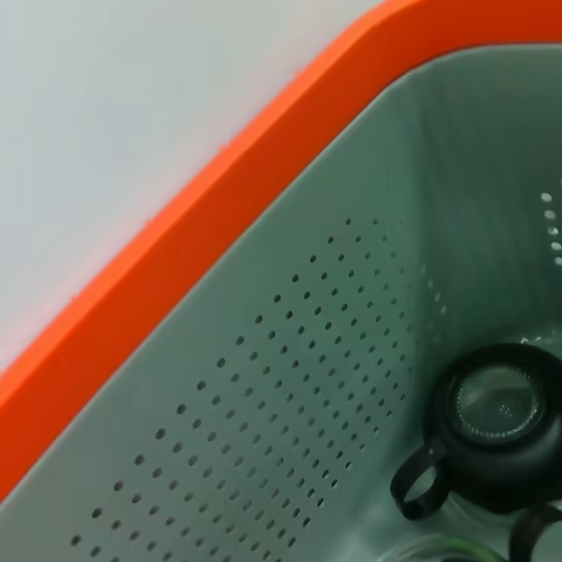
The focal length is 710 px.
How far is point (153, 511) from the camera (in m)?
0.243
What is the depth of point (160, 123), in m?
0.218
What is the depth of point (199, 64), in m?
0.221
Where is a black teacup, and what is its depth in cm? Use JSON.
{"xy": [506, 425], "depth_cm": 29.4}
